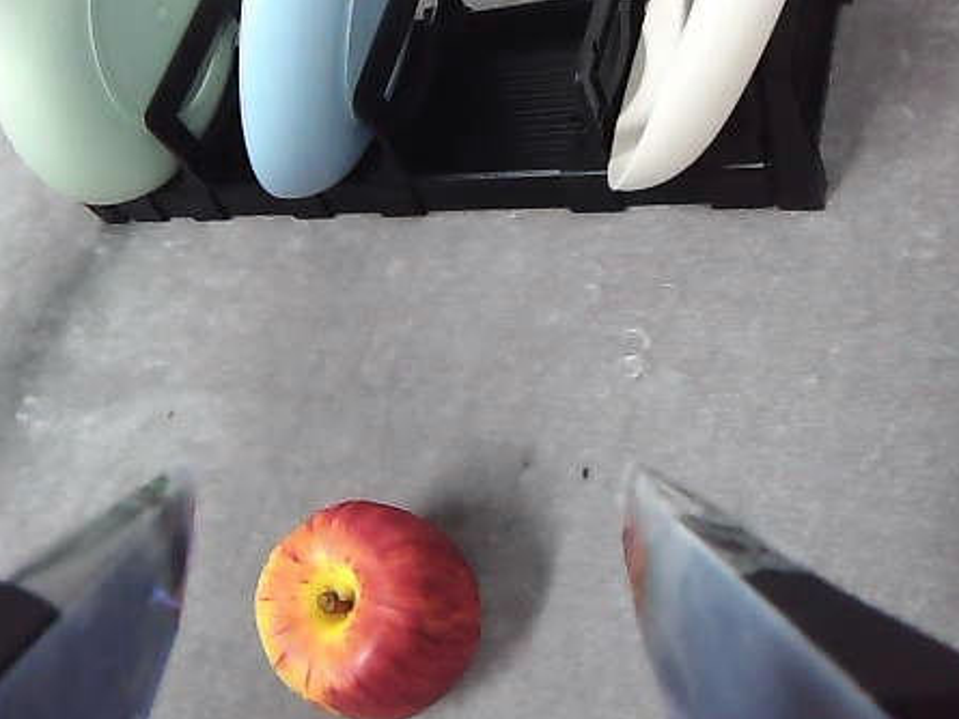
Query: Which of the two, the plate located at (80, 11) or the apple, is closer to the fingers of the gripper?
Result: apple
